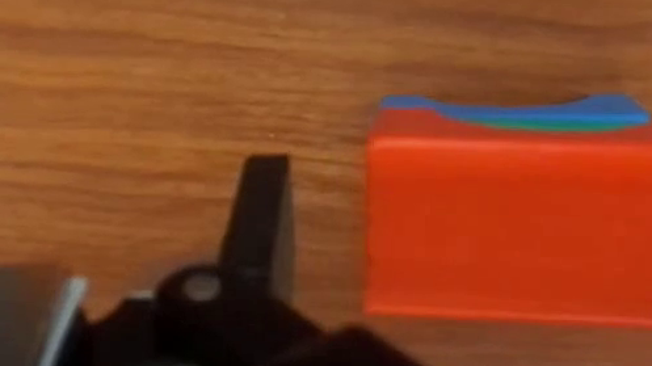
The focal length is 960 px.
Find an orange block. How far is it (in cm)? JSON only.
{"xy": [530, 224], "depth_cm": 17.1}
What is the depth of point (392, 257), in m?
0.177
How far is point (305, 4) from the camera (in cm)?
23.6
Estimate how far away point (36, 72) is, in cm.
24.5
